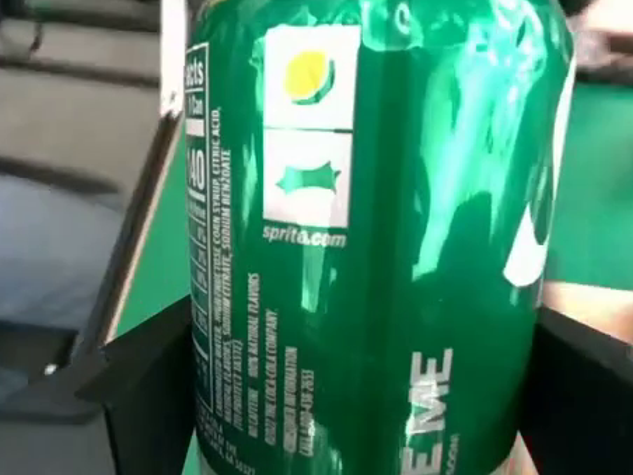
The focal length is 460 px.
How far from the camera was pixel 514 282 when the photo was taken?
6.9cm

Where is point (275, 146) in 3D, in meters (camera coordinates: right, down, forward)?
(-0.006, -0.012, 0.062)

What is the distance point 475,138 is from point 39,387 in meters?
0.069

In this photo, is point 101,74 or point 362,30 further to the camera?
point 101,74

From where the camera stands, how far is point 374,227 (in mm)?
62

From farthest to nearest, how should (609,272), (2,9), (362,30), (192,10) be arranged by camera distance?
(2,9) → (192,10) → (609,272) → (362,30)

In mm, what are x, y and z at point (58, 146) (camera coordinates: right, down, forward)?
(-811, -286, 1416)

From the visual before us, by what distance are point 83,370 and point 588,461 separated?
7.9 cm

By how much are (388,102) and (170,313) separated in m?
0.060

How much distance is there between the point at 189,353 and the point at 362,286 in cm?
4.0

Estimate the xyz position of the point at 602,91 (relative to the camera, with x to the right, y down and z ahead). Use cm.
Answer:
(32.5, -16.6, 51.0)

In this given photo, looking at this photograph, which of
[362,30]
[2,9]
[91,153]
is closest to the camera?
[362,30]

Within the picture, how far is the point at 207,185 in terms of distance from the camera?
0.070 meters

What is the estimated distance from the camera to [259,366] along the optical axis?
7.1 centimetres

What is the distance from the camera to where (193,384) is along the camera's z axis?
8.7 centimetres

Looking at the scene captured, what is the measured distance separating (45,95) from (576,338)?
1.793m

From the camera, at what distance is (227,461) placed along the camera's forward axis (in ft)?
0.255

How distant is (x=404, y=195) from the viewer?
0.201 ft

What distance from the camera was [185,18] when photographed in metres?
0.452

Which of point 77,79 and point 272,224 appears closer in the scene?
point 272,224

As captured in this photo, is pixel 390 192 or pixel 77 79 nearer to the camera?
pixel 390 192

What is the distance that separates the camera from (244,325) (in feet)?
0.230

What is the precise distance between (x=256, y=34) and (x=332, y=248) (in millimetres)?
31
